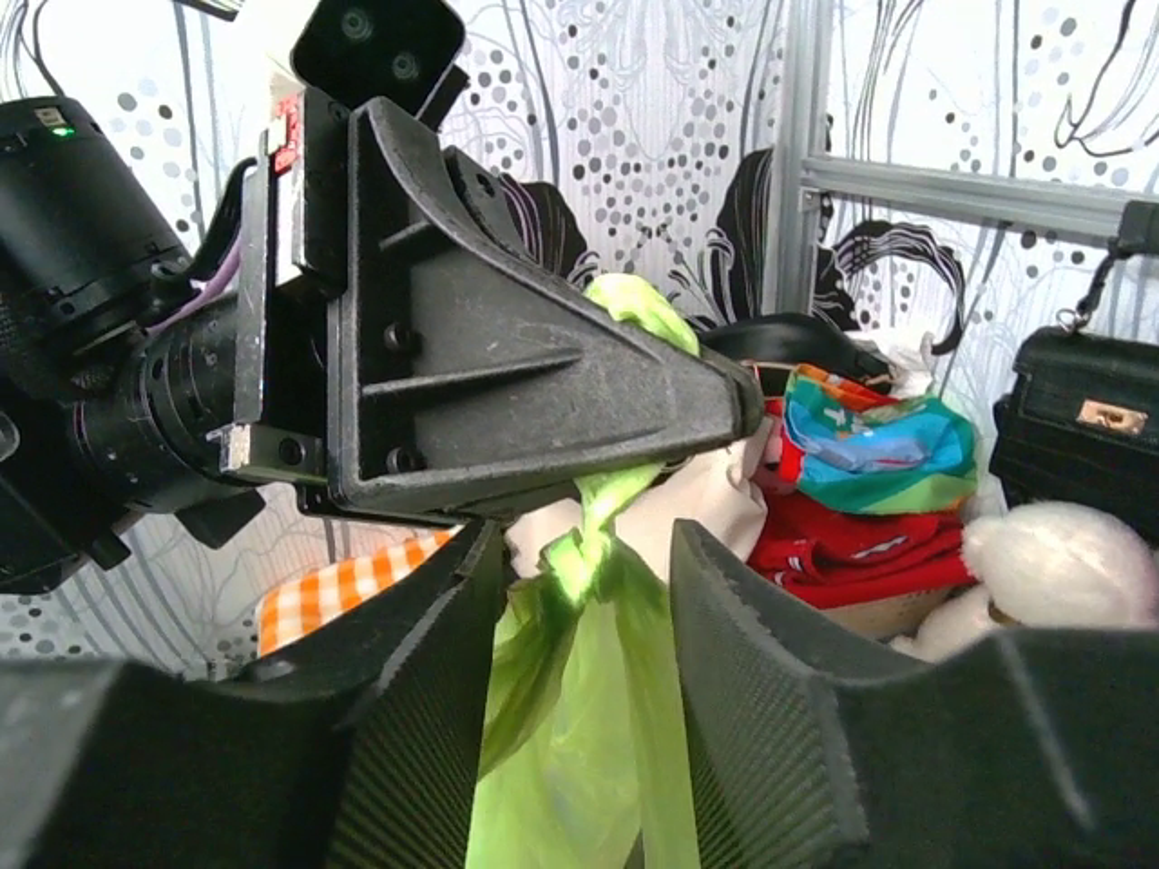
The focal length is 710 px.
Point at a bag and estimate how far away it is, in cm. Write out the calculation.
Position in the image: (1076, 420)
Endpoints: (1074, 502), (1089, 336)
Size in the image = sqrt((1089 - 1074)**2 + (502 - 336)**2) = 167 px
Actual size ~ 13.4 cm
Distance = focal length * actual size / size in the image = 710 * 13.4 / 167 = 57.0 cm
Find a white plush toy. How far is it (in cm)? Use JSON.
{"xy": [1056, 565], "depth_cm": 52.3}
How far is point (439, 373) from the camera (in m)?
0.159
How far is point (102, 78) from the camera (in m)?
0.528
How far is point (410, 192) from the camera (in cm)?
16.7
